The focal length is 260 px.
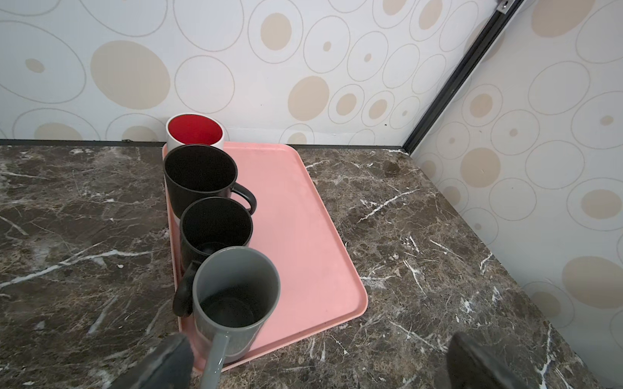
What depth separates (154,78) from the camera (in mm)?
444

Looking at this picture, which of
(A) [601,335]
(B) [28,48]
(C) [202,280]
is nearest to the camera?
(C) [202,280]

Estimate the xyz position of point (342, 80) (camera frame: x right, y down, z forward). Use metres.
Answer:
(0.074, -0.248, 0.602)

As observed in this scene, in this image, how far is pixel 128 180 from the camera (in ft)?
1.35

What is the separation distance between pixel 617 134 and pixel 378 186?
0.47m

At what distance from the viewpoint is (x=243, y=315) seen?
33.1 cm

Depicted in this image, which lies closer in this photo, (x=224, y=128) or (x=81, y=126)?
(x=81, y=126)

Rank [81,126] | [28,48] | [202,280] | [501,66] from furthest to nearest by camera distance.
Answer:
[501,66], [81,126], [28,48], [202,280]

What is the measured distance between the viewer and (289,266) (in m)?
0.41

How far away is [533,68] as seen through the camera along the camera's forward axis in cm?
59.3

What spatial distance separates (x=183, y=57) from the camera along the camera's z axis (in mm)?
441

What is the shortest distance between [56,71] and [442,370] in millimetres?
708

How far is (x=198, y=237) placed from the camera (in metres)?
0.33

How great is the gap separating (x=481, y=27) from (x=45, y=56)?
87.4cm

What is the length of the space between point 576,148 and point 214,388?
2.525 feet

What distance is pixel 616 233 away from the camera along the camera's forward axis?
49.6 centimetres

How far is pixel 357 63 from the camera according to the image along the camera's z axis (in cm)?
58.5

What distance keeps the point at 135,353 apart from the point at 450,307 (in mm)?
491

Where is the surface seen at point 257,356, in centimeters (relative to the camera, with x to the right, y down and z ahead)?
(-6.4, 18.1, 30.1)

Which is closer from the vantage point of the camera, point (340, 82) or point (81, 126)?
point (81, 126)

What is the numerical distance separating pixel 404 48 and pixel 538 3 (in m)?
0.31

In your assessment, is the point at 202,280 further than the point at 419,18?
No

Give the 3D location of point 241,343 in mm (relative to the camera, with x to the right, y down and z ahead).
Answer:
(-68, 137, 247)
